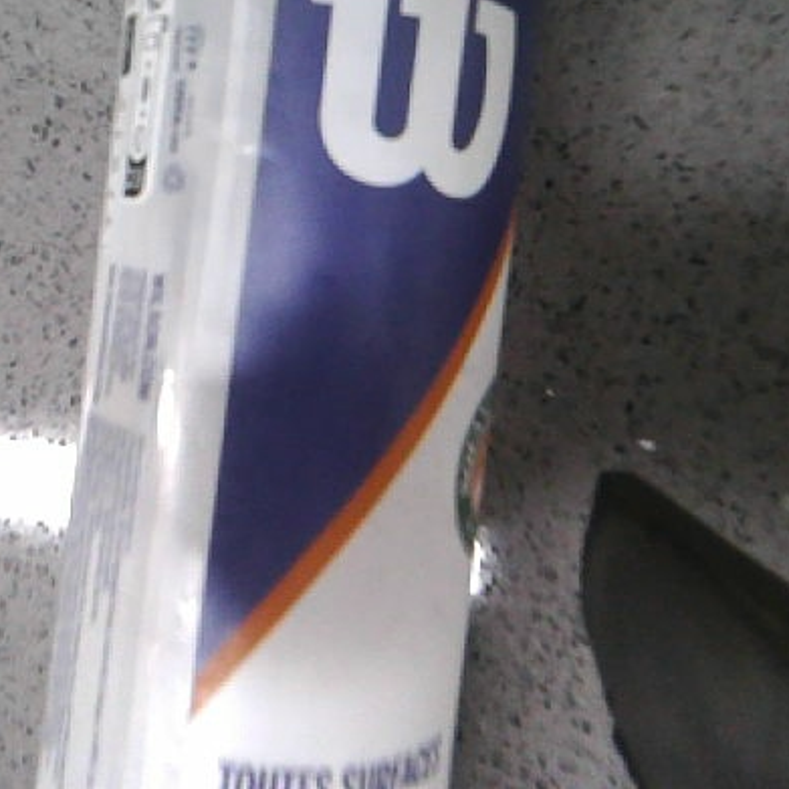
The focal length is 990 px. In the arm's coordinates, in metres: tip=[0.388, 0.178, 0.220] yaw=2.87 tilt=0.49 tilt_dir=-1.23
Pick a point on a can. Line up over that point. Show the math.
Can: pixel (321, 114)
Spot straight below the gripper: (369, 499)
Gap right in the image: about -0.004 m
Gap up in the image: about 0.057 m
Image right, in the arm's axes = (cos(yaw), sin(yaw)) = (cos(2.87), sin(2.87)) = (-0.963, 0.268)
Image up, in the arm's axes = (-sin(yaw), cos(yaw)) = (-0.268, -0.963)
Move = gap right * image right + gap up * image up = -0.004 * (-0.963, 0.268) + 0.057 * (-0.268, -0.963) = (-0.011, -0.056) m
Goal = tip + move = (0.388, 0.178) + (-0.011, -0.056) = (0.377, 0.122) m
Distance to move = sqrt((-0.011)^2 + (-0.056)^2) = 0.057 m
Lined up before the move (within 0.02 m)? 0.057 >= 0.02, so no
